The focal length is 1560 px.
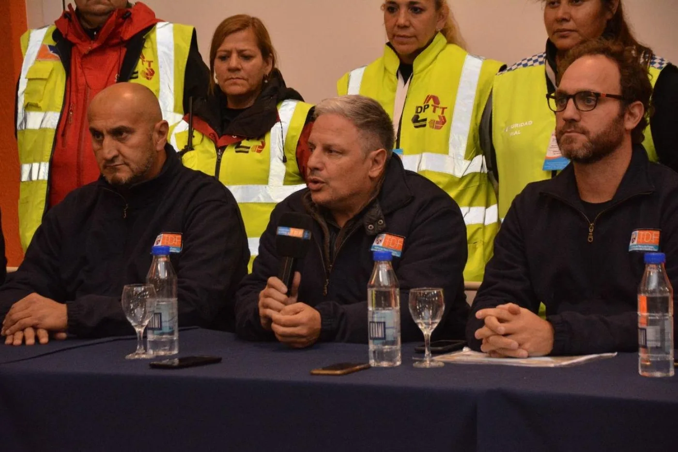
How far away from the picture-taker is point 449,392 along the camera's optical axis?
11.8ft

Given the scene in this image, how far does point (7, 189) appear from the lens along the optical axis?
1136 centimetres

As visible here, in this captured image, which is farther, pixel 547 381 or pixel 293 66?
pixel 293 66

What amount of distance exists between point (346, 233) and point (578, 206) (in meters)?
0.94

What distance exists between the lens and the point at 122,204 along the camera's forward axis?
648cm

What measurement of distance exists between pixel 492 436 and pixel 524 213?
2.14m

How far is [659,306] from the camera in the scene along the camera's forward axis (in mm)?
3956

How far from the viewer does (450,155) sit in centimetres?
778

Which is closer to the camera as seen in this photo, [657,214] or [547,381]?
[547,381]

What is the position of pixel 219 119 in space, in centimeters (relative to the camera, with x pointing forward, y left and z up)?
(819, 63, 56)

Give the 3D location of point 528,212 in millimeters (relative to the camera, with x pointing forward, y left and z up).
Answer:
(5534, -671, 46)

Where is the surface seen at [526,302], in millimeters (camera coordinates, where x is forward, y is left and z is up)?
(5398, -646, -262)

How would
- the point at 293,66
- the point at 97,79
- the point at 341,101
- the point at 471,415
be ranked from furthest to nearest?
the point at 293,66 > the point at 97,79 > the point at 341,101 > the point at 471,415

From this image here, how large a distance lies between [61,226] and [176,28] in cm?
246

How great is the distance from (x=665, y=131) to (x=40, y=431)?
307 centimetres

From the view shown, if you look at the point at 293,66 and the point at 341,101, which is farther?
the point at 293,66

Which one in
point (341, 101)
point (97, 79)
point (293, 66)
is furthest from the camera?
point (293, 66)

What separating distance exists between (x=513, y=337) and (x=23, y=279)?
2574mm

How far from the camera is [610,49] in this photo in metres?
5.49

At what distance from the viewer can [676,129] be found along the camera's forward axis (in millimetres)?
6270

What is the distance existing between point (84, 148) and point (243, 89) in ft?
3.02

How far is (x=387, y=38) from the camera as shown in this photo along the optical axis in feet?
34.5

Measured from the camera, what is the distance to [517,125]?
23.5 feet
